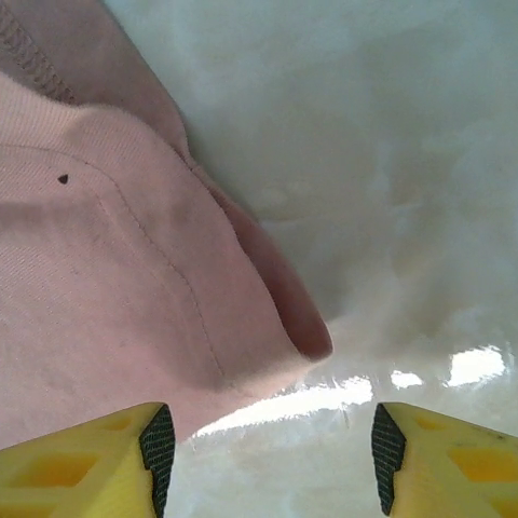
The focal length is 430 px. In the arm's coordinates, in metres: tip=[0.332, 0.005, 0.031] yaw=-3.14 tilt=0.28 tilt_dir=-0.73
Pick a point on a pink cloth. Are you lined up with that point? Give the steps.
Pink cloth: at (99, 283)
Spot straight below the gripper: (287, 383)
Error right in the picture ≈ -0.052 m
Error up in the picture ≈ 0.023 m
Picture right, in the arm's axes = (cos(yaw), sin(yaw)) = (cos(-3.14), sin(-3.14)) = (-1.000, -0.002)
Picture up, in the arm's axes = (-sin(yaw), cos(yaw)) = (0.002, -1.000)
Move = error right × picture right + error up × picture up = -0.052 × (-1.000, -0.002) + 0.023 × (0.002, -1.000) = (0.052, -0.023) m
New position = tip + move = (0.332, 0.005) + (0.052, -0.023) = (0.384, -0.018) m
Distance to move = √(0.052² + (-0.023)²) = 0.057 m
Lined up (within 0.02 m)? 0.057 ≥ 0.02, so no
